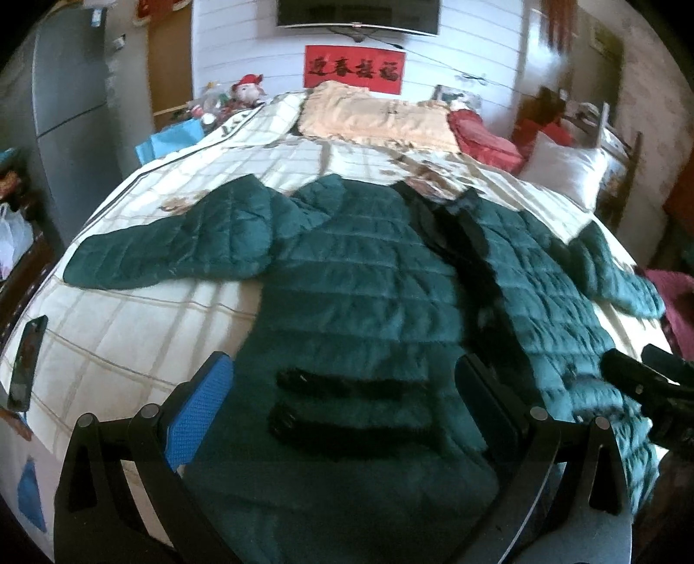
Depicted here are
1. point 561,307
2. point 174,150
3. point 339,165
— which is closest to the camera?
point 561,307

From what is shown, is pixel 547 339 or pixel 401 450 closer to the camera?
pixel 401 450

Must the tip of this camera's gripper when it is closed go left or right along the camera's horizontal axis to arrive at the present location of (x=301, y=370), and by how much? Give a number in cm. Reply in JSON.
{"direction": "left", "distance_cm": 3.2}

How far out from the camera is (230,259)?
28.0 centimetres

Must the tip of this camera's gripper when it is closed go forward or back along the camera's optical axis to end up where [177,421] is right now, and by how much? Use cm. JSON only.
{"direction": "back", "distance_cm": 6.9}

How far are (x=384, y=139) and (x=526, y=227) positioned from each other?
74.2cm

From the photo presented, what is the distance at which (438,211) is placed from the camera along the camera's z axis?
1.259ft

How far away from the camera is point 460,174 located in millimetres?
627

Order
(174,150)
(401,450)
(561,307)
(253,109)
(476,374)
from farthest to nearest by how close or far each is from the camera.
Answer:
1. (253,109)
2. (174,150)
3. (561,307)
4. (401,450)
5. (476,374)

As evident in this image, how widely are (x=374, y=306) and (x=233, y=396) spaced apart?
14.4 centimetres

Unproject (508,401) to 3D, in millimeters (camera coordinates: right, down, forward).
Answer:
(56, 39, 71)

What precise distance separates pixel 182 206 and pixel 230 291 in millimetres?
286

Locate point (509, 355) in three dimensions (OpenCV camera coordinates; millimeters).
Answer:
(155, 66, 208)

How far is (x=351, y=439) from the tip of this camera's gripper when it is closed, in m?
0.07

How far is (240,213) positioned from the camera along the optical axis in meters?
0.31

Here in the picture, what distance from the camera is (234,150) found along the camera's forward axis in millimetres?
692

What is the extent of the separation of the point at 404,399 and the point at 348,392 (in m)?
0.04

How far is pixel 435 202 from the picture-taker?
40.0 cm

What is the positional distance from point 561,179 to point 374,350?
3.476 feet

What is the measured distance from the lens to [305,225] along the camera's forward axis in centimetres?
32.1

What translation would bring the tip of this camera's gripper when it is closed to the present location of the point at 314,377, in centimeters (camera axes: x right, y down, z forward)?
(-2.2, 3.6, 6.2)

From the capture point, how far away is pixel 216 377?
0.09 m

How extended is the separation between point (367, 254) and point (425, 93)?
1.25 metres

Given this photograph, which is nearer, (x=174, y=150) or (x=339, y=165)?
(x=339, y=165)

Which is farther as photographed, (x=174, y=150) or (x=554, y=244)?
(x=174, y=150)

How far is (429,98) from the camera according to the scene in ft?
3.49

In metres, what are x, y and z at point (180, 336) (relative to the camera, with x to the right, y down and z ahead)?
(-0.168, 0.053, 0.236)
